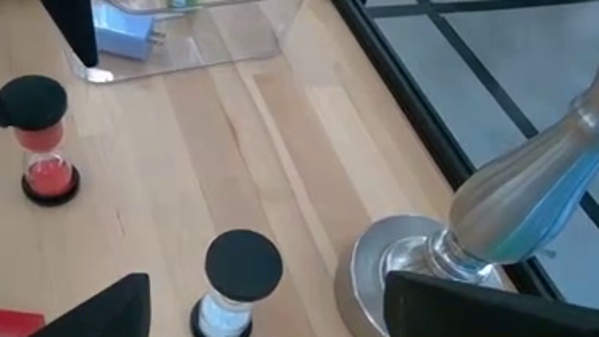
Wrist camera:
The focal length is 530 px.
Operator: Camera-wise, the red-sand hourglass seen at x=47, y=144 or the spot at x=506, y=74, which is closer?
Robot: the red-sand hourglass seen at x=47, y=144
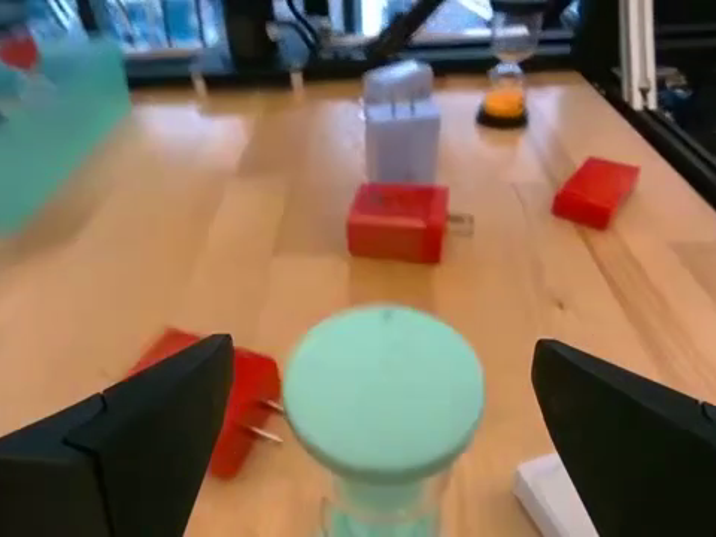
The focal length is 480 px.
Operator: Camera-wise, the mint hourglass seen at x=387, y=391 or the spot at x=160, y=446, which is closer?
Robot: the spot at x=160, y=446
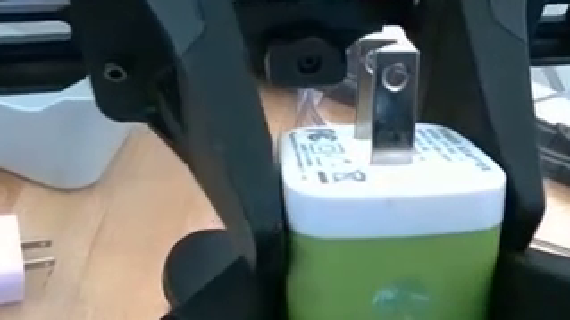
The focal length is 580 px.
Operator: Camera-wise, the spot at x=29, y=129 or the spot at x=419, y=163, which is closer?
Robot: the spot at x=419, y=163
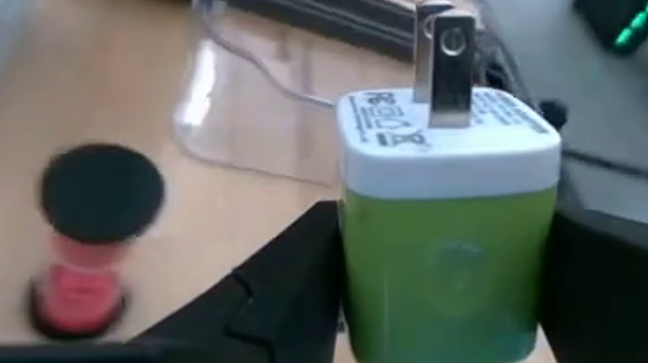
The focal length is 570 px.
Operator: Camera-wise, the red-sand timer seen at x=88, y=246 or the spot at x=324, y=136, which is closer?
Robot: the red-sand timer seen at x=88, y=246
